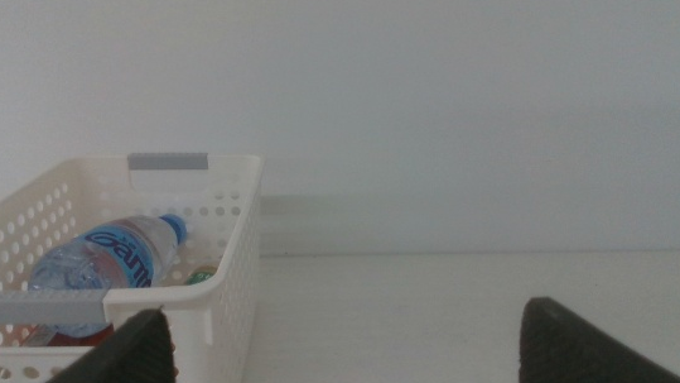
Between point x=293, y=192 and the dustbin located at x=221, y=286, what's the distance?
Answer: About 13.4 in, straight-line.
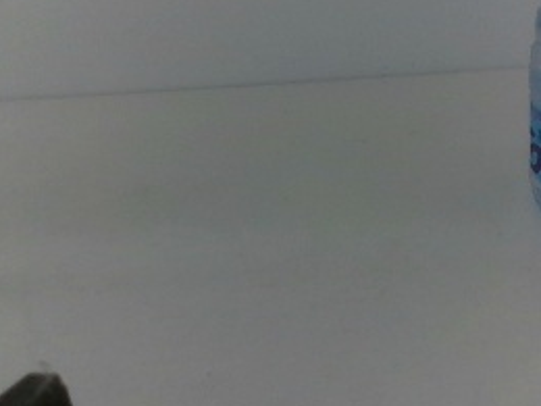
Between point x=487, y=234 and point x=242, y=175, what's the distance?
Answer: About 5.8 in, straight-line.
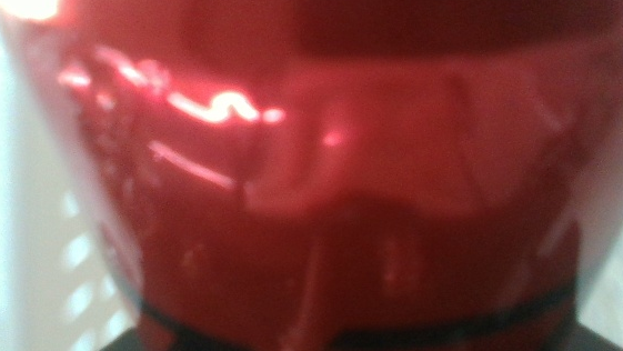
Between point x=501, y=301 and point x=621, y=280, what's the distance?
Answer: About 7.8 in, straight-line.
